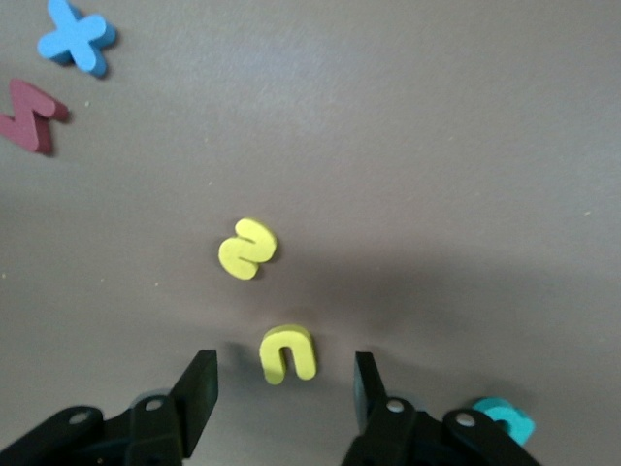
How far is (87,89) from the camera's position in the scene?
0.16 meters

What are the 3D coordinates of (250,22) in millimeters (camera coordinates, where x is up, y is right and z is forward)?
(87, -26, 153)

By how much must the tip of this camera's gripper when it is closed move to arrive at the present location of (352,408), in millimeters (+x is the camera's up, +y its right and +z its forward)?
(-21, 29, 10)

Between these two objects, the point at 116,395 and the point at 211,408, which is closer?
the point at 211,408

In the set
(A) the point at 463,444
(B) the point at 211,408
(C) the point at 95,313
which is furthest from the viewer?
(C) the point at 95,313

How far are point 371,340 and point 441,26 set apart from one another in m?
0.14

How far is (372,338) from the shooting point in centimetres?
16.9

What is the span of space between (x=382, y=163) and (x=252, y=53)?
71 millimetres

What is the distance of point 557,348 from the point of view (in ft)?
0.54

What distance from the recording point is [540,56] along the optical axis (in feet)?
0.49

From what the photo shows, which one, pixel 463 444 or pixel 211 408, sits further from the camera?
pixel 211 408

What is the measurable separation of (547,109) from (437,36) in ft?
0.18

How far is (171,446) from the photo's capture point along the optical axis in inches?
3.57

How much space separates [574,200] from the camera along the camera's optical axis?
15.6 centimetres

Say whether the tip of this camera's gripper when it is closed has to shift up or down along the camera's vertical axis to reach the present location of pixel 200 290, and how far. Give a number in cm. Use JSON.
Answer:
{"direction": "up", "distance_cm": 3.4}

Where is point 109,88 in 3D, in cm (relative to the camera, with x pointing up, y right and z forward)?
(6.2, -8.7, 15.9)

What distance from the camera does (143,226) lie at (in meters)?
0.17

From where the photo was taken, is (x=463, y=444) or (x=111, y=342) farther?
(x=111, y=342)

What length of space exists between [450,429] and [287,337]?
78 mm

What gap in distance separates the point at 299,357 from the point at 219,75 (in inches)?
4.92

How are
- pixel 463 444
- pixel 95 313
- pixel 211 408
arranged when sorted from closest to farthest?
pixel 463 444, pixel 211 408, pixel 95 313

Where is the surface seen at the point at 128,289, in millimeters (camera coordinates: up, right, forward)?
(-25, -85, 171)

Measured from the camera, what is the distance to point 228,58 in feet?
0.51

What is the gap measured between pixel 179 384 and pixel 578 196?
0.569ft

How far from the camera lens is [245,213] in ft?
0.54

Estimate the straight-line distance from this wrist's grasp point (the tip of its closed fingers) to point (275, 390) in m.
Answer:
0.02

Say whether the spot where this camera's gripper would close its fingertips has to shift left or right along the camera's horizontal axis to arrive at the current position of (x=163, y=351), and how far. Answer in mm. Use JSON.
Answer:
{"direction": "left", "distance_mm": 59}
